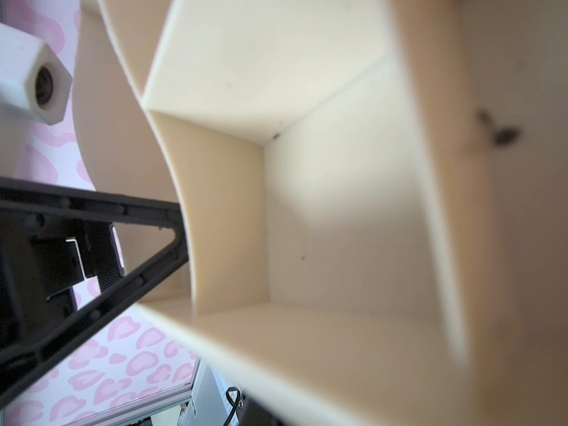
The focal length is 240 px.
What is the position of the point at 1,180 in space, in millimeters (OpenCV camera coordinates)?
(-75, -8, 60)

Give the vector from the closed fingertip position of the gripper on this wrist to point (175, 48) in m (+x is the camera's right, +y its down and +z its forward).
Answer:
(-0.019, -0.082, -0.048)

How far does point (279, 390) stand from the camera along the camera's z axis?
4.2 centimetres

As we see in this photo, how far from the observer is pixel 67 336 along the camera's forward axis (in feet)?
0.223

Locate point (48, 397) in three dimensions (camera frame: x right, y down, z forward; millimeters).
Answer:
(-497, 362, 482)

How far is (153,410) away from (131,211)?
78.4cm

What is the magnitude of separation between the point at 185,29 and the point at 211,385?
2.335 ft

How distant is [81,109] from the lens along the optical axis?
109 millimetres

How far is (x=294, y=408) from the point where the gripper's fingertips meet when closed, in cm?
5.8

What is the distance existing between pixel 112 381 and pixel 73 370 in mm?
97

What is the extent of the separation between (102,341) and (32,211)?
23.62 inches

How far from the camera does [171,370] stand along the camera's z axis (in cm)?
64.3

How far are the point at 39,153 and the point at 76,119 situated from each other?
1.149ft

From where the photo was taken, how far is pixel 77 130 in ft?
0.354

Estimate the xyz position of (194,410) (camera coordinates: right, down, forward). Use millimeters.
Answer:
(-249, 512, 651)

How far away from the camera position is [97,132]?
0.111 metres

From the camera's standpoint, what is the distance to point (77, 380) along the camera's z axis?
503mm

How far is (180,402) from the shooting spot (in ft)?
2.190

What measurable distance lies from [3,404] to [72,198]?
2.10 inches

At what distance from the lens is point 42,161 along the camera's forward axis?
341mm
